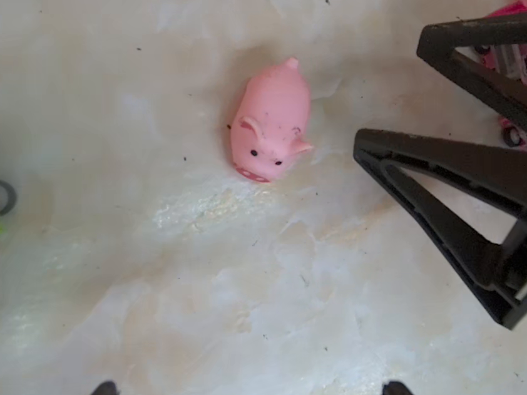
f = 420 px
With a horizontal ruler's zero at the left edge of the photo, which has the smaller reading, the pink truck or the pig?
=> the pig
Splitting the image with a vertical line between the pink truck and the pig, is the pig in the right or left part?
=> left
